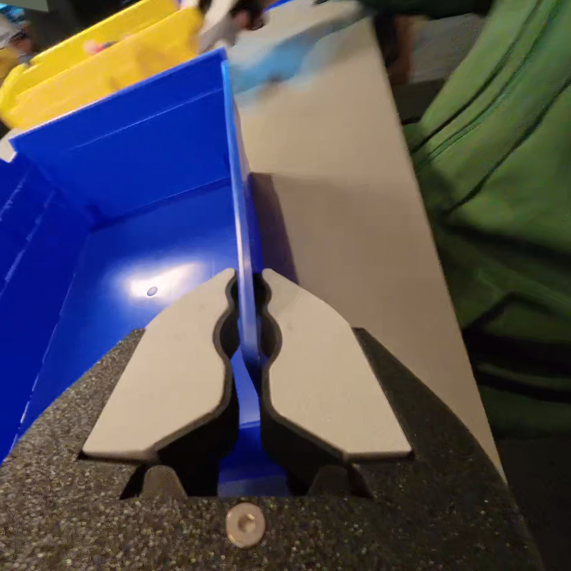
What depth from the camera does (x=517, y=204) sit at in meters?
0.247

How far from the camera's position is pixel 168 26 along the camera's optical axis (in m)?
0.415

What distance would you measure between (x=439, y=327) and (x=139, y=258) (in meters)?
0.240

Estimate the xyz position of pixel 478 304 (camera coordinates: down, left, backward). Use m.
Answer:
(0.017, -0.146, -0.276)

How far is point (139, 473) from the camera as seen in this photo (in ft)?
0.184

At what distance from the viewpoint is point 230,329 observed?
0.331 ft

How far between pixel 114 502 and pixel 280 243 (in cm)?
22.3

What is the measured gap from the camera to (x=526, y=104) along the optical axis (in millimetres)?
246

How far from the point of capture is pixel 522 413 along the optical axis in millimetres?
283

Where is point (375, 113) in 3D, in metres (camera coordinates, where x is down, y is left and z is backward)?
(-0.166, -0.083, -0.346)

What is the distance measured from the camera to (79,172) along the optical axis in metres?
0.300

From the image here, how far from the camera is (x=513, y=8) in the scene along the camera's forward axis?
0.284 metres

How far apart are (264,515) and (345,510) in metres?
0.013

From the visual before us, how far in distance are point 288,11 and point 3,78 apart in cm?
233.3

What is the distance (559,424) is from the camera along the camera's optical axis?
0.887 ft

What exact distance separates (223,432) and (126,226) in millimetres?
309

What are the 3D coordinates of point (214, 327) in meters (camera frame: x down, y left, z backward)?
(0.013, 0.021, -0.093)
